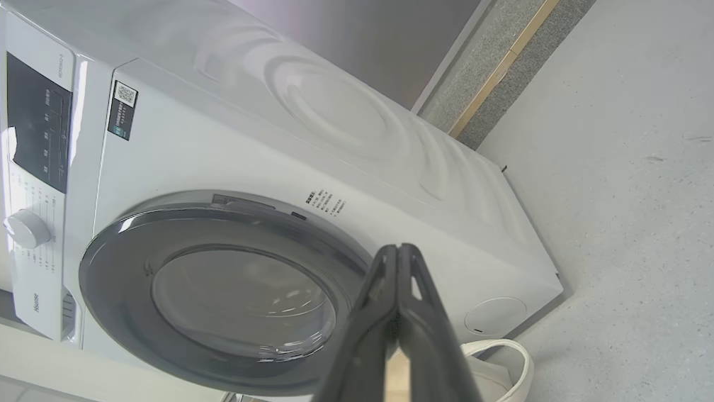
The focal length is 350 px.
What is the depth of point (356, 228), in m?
0.491
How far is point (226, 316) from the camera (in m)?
0.633
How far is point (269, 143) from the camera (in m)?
0.422
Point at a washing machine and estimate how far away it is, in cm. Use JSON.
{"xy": [217, 171], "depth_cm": 43.2}
